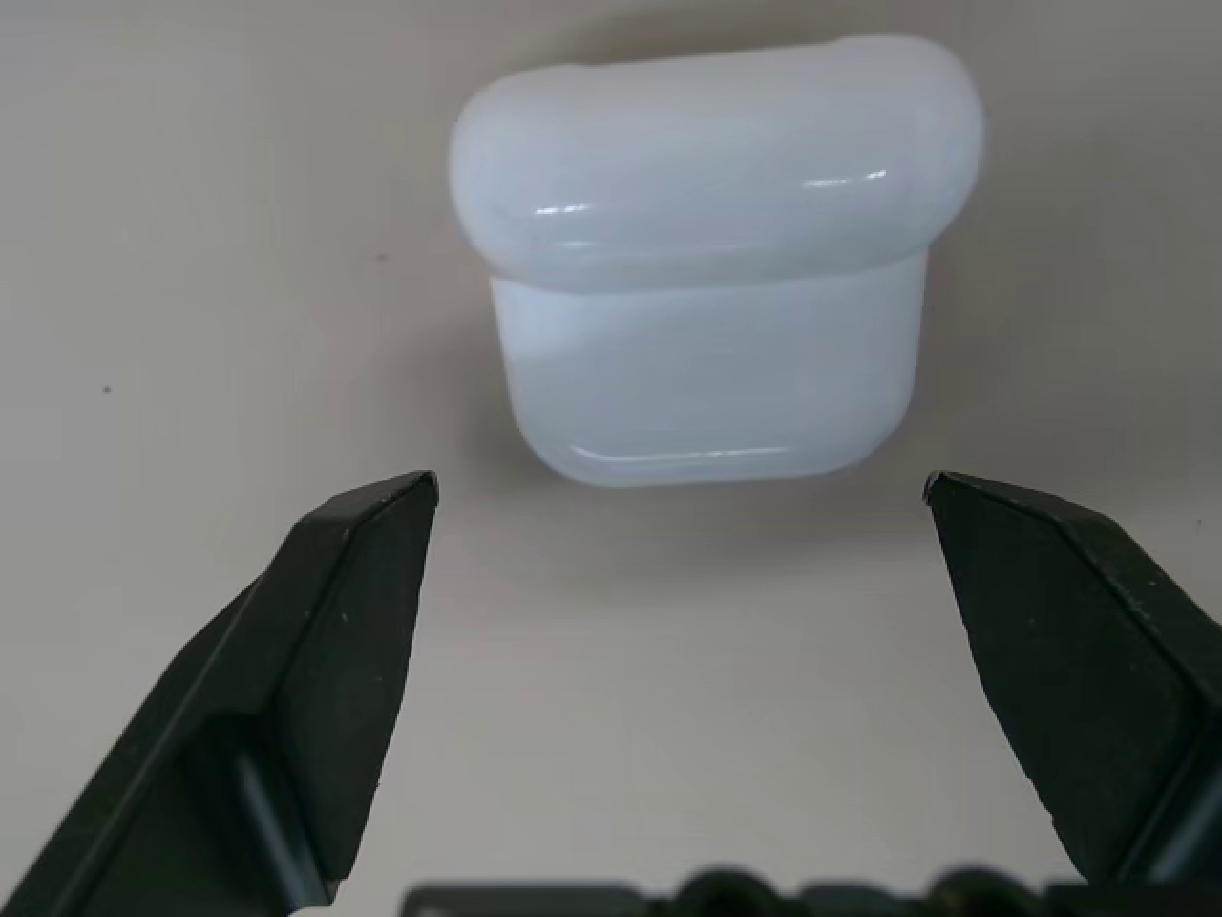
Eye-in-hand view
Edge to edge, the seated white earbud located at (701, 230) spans 5cm.
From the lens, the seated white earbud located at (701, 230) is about 8cm away.
